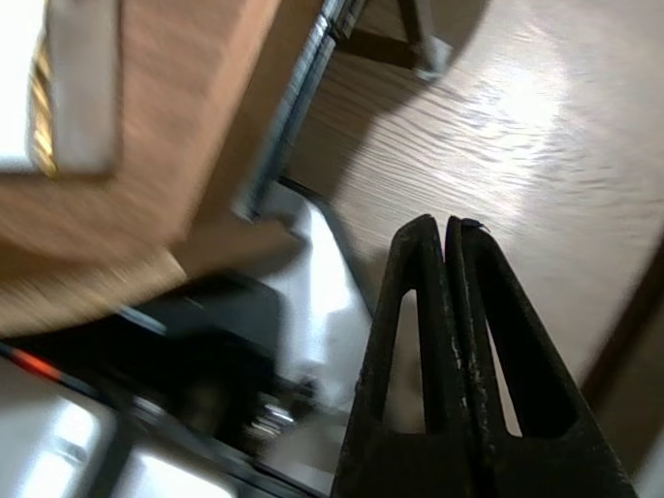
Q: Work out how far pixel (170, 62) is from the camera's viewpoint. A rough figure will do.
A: About 0.35 m
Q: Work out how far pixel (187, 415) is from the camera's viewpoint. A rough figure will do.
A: About 0.39 m
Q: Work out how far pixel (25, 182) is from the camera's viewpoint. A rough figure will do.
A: About 0.37 m
